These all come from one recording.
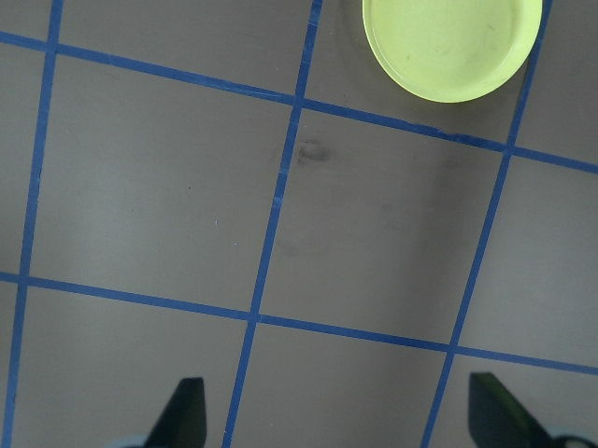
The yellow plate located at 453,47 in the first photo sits 445 mm from the camera.
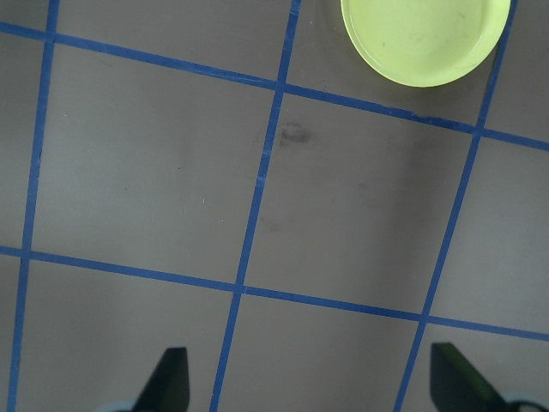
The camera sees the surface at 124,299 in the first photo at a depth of 466 mm.
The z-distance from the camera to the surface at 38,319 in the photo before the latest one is 462 mm.
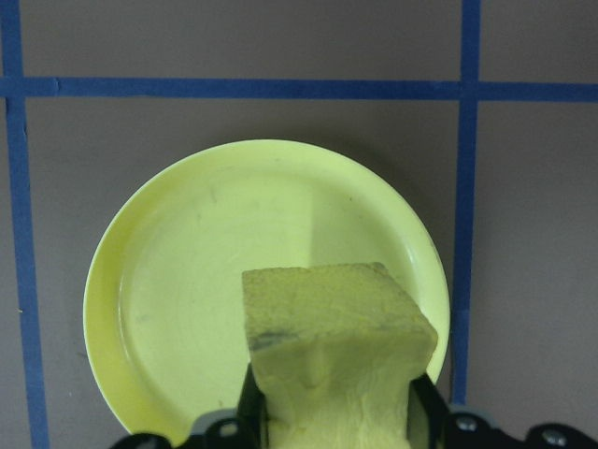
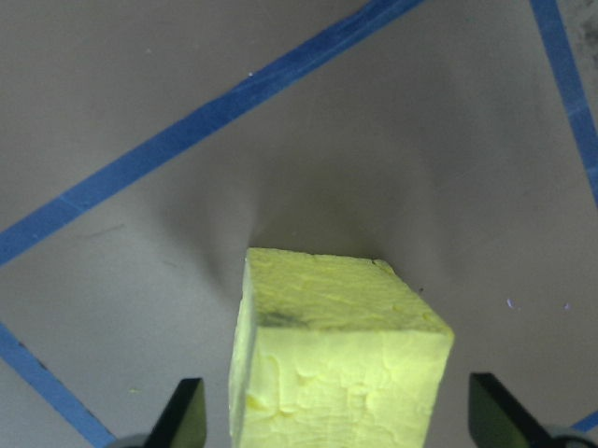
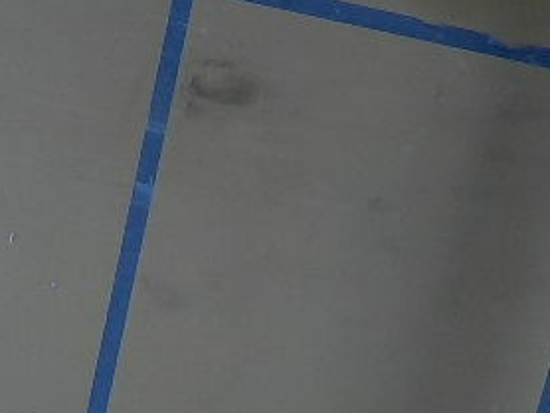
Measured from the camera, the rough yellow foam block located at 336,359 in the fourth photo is 117 mm away.
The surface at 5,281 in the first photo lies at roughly 451 mm from the camera.
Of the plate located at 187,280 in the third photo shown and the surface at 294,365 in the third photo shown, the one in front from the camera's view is the surface at 294,365 in the third photo shown.
